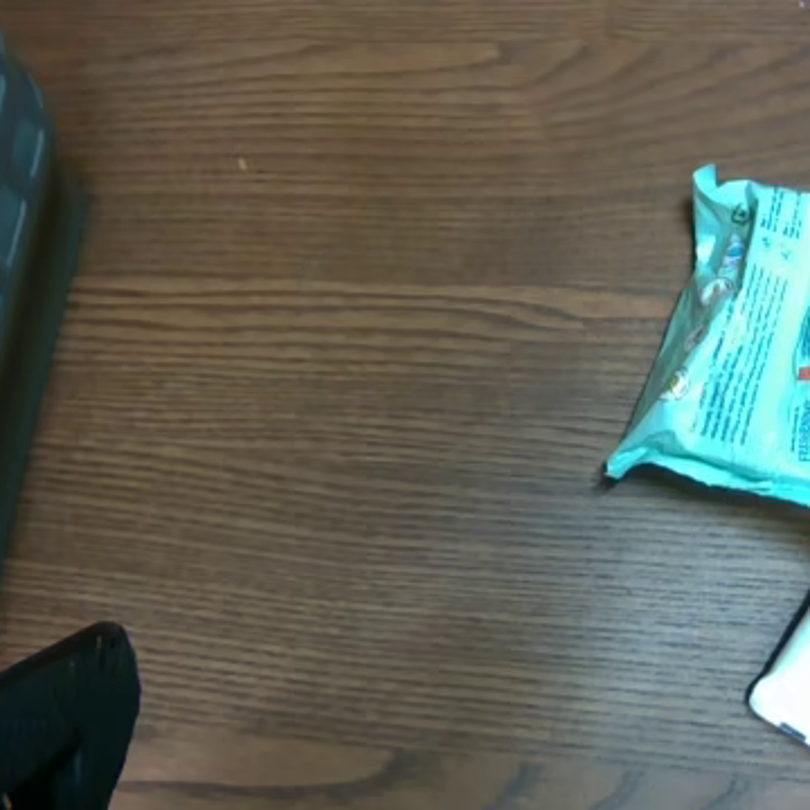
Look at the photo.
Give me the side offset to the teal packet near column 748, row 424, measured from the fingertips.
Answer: right by 70 millimetres
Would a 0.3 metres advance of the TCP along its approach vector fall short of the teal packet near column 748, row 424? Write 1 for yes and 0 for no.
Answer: 0
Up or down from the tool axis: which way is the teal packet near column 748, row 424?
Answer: down
